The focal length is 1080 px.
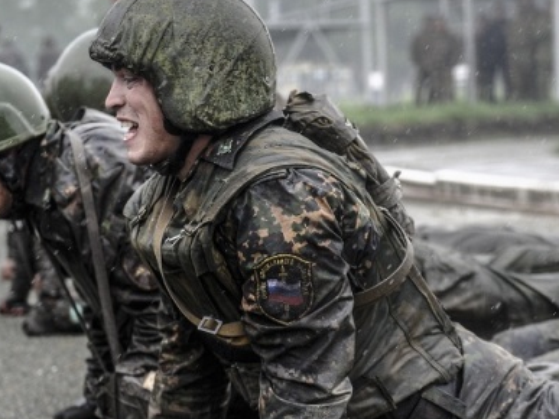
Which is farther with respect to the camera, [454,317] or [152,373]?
[454,317]

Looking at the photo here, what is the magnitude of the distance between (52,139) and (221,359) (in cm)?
137

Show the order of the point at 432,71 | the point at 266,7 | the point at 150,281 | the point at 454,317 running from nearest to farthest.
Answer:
the point at 150,281
the point at 454,317
the point at 432,71
the point at 266,7

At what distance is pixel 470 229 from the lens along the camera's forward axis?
594cm

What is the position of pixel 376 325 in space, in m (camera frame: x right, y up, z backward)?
(0.24, -0.29, -2.68)

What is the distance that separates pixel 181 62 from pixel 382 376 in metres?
0.90

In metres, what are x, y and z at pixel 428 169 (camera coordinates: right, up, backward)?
(1.76, 0.47, -12.87)

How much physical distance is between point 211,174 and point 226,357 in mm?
482

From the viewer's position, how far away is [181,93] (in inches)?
100

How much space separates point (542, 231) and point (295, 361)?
6.40 meters

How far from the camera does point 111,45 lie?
8.48ft

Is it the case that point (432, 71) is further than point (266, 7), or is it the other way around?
point (266, 7)

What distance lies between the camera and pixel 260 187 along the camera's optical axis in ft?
7.82

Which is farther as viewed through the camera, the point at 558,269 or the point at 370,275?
the point at 558,269

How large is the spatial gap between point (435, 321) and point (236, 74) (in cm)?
82

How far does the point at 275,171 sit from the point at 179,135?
1.17ft

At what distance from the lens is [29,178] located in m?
3.79

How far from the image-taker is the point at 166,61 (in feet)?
8.36

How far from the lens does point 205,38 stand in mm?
2551

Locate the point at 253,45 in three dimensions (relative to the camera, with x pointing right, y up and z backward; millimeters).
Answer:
(-62, 390, -2594)

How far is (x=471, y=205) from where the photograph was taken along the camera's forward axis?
10.5m

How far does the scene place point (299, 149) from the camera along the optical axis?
8.22ft

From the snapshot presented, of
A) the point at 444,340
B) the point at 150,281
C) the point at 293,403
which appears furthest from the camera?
the point at 150,281
